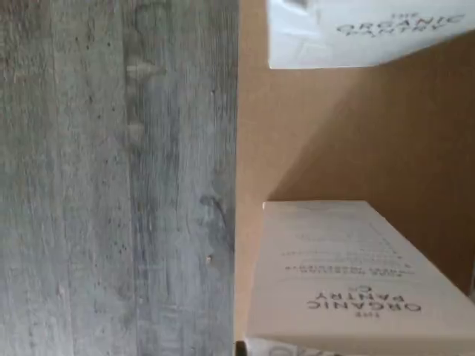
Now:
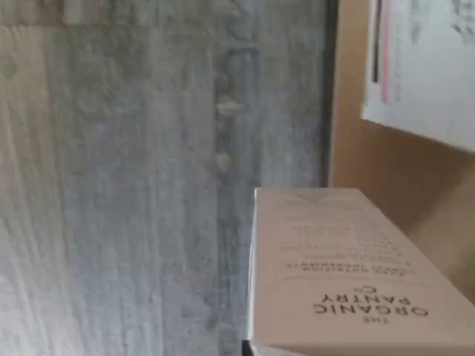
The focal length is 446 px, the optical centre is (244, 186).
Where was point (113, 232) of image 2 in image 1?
[14, 213]
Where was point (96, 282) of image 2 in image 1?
out of view
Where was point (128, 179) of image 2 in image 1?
[29, 151]
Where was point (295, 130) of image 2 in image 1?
[216, 96]
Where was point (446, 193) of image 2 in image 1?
[371, 157]
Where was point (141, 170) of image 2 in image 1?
[43, 141]
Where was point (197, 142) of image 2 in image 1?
[105, 109]
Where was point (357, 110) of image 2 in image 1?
[264, 56]
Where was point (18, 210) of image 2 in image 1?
out of view
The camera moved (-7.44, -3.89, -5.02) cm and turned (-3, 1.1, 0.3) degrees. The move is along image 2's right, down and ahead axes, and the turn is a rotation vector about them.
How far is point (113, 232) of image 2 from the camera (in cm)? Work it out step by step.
Match in image 1: (14, 213)
Lens distortion: small
Without the rotation = (14, 213) rotated by (3, -1.1, -0.3) degrees = (4, 191)
Shift in x = 4 - 113 = -109 px
Pixels from centre = 4 - 244 = -240 px
Depth = (focal length * move right - pixels from centre * move ahead) / shift = (446 * (-7.44) - (-240) * (-5.02)) / (-109) = (-3318.24 - 1204.8) / (-109) = -4523.04 / (-109) = 41.5 cm
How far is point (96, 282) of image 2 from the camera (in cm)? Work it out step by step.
Match in image 1: out of view, so can't triangulate
Depth: about 43.0 cm
